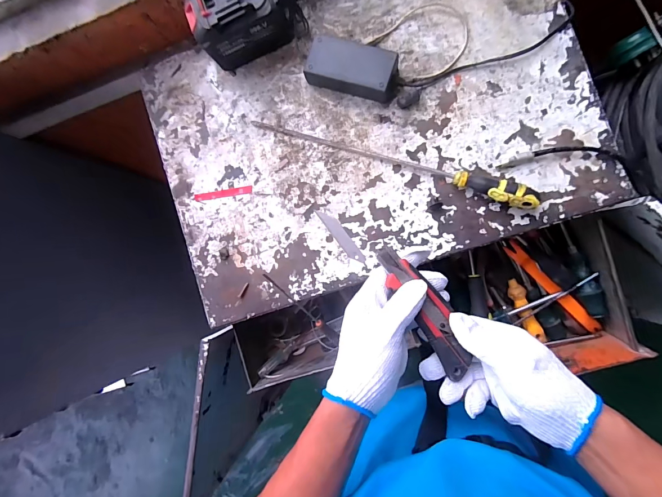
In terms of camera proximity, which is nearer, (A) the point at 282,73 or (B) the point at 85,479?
(A) the point at 282,73

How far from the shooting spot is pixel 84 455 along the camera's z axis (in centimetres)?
150.2

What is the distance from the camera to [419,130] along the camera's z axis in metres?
0.458

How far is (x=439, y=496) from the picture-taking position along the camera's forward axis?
0.285 meters

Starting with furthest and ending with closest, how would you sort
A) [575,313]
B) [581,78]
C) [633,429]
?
1. [575,313]
2. [581,78]
3. [633,429]

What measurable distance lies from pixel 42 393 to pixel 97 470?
1.286 meters

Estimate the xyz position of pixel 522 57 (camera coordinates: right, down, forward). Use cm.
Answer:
(24.5, -24.5, 43.9)

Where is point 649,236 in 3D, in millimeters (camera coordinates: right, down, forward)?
(454, -17, 488)

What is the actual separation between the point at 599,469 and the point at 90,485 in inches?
74.71

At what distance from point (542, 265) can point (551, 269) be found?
12mm

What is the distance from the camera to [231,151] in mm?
499

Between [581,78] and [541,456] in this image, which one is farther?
[581,78]

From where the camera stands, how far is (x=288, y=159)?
19.09 inches

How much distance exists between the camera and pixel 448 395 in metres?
0.347

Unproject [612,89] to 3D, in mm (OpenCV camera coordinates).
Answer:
(493, -278, 600)

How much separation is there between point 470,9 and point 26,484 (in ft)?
7.494

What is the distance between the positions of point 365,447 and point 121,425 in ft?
4.966

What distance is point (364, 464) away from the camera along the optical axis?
39.5 centimetres

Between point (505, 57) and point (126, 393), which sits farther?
point (126, 393)

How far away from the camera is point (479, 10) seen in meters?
0.447

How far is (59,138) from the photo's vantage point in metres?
0.675

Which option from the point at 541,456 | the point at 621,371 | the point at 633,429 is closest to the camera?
the point at 633,429

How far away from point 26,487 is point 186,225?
184.1 cm
